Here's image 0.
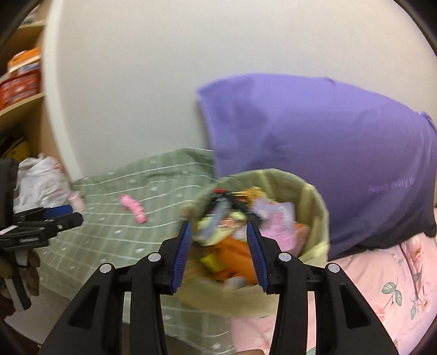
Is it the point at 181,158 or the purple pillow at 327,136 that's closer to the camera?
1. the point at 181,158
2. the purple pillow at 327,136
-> 2
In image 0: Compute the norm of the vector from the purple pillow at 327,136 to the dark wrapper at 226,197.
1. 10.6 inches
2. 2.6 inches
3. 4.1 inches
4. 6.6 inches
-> 1
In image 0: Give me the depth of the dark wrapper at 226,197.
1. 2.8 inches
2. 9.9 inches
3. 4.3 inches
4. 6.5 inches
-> 2
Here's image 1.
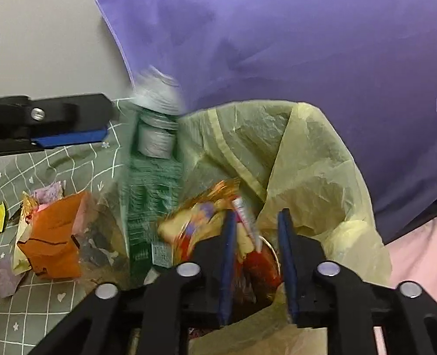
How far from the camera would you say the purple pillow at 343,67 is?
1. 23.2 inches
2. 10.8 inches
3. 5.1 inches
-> 2
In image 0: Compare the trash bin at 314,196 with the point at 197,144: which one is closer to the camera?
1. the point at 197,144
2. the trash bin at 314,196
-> 2
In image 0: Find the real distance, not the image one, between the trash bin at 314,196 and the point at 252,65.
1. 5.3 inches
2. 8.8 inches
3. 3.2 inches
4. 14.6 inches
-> 4
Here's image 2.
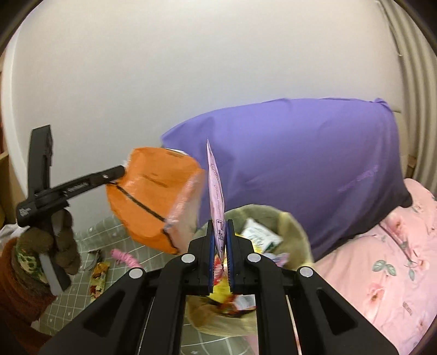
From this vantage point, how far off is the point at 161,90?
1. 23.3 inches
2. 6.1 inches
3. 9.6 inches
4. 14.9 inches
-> 4
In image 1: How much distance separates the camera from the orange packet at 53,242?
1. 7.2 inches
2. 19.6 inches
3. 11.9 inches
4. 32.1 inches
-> 3
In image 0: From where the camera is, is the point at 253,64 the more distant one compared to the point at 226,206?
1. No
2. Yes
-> 2
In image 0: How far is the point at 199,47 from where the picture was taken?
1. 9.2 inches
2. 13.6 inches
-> 2
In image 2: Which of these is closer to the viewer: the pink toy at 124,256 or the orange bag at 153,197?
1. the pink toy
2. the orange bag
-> 2
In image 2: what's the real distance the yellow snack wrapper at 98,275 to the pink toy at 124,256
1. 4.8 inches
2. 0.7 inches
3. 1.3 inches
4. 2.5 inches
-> 1
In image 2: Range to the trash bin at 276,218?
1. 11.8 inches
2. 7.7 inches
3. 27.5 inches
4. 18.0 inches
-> 1
